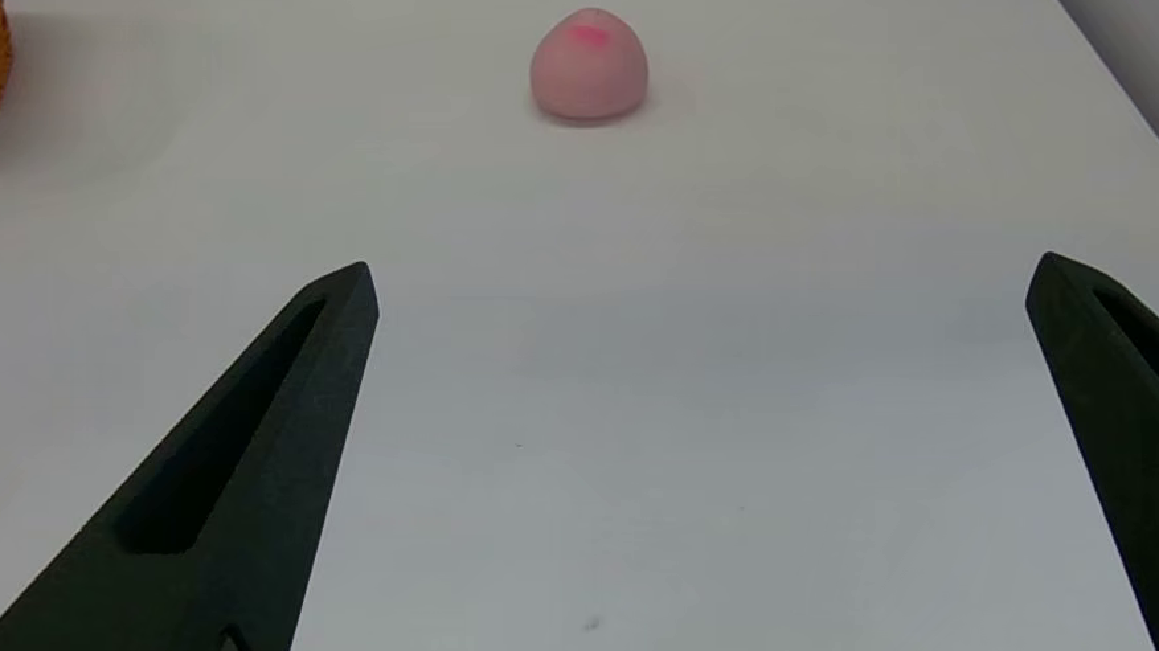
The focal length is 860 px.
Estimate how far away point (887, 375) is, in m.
0.338
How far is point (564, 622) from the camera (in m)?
0.264
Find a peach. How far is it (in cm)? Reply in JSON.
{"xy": [589, 65], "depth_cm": 45.2}
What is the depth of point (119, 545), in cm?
7.5
